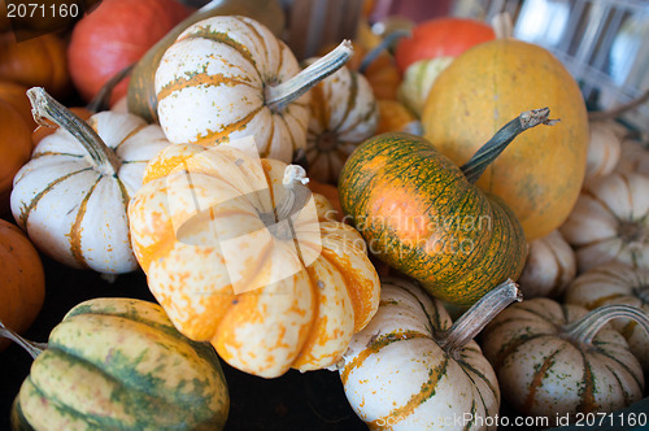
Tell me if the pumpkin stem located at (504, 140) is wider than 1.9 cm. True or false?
false
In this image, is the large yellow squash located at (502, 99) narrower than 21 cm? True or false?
true
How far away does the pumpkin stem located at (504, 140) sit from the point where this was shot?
I'd say 26.8 cm.
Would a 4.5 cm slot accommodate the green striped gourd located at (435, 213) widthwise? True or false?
false
